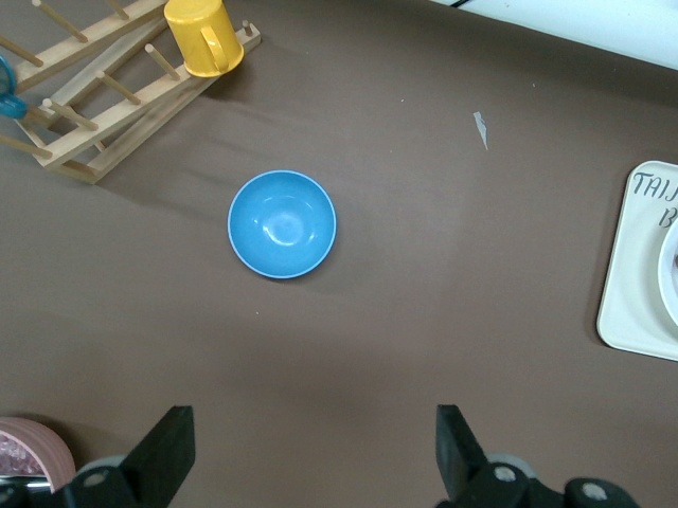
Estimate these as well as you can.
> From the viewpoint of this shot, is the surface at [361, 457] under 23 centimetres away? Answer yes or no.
no
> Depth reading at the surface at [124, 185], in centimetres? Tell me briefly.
Around 55.6 centimetres.
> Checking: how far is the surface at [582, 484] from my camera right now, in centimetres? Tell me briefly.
Around 9.8 centimetres.
